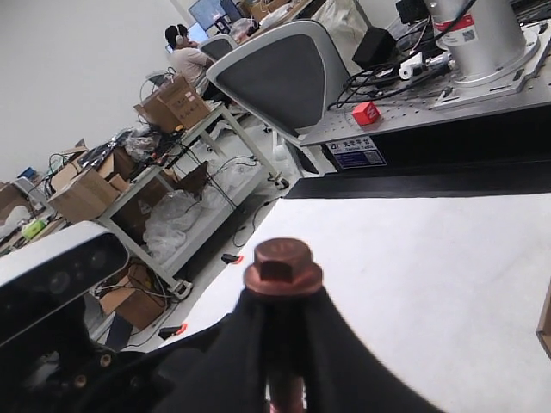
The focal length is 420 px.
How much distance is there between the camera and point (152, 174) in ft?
6.718

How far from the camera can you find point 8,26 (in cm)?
314.1

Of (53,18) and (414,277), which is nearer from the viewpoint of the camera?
(414,277)

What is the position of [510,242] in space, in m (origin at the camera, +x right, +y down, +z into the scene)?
(0.236, 0.055, 0.435)

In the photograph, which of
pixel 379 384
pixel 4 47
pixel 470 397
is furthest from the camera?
pixel 4 47

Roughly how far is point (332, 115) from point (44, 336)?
0.709 m

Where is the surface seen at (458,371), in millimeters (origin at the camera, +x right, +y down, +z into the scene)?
(156, 159, 370)

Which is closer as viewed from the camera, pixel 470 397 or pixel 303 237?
pixel 470 397

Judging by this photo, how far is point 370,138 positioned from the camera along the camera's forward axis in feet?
2.213

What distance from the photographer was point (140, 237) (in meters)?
2.367

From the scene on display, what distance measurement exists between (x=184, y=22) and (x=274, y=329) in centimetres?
403.2

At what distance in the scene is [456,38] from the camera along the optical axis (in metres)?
0.589

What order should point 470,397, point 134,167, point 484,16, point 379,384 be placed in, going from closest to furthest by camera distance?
point 379,384, point 470,397, point 484,16, point 134,167

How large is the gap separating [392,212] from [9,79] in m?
3.479

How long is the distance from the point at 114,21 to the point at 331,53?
10.414ft

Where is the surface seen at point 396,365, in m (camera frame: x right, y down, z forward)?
(0.112, 0.170, 0.409)

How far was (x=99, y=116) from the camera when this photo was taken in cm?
348.1

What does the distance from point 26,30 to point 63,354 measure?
3.718 meters

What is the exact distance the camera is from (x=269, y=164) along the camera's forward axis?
7.725ft

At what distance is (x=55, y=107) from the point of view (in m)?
3.343

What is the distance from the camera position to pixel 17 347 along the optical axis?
196 mm

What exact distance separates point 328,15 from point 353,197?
146.2 centimetres
